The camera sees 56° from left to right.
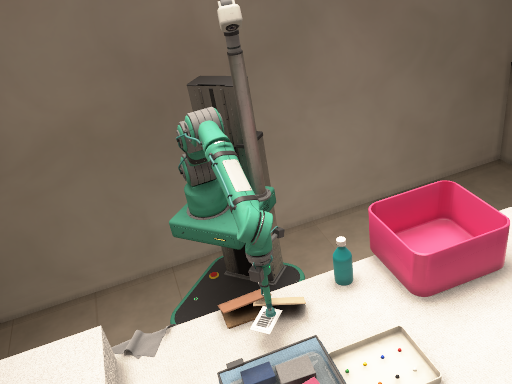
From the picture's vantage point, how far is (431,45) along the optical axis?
2731 mm

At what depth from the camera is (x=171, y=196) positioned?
2.644 m

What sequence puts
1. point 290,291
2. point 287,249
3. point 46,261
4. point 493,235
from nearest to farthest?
1. point 493,235
2. point 290,291
3. point 46,261
4. point 287,249

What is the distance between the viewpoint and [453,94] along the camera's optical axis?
2.937m

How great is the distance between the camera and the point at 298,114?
2.662 meters

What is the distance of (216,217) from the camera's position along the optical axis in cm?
180.5

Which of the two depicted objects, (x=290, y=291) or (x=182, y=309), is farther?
(x=182, y=309)

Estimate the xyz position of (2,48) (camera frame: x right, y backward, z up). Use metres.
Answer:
(-1.077, -2.064, 0.609)

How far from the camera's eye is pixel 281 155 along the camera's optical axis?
2747 millimetres

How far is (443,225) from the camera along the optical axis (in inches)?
64.83

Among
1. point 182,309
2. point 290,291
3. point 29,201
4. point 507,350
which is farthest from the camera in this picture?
point 29,201

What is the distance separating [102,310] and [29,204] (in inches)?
26.94

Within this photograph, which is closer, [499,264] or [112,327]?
[499,264]

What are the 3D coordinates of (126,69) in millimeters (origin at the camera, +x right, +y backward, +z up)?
(-603, -2265, 571)

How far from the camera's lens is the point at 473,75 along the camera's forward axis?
2920 millimetres

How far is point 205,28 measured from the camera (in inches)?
90.33

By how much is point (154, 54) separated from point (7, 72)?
638mm

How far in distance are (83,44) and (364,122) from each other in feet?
5.142

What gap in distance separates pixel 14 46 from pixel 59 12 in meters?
0.241

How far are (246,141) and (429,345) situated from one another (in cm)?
89.7

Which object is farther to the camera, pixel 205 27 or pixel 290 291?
pixel 205 27

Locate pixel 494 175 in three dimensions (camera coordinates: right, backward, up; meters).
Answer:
(1.546, -3.152, 0.107)

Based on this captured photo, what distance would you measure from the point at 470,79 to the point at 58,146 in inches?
92.95
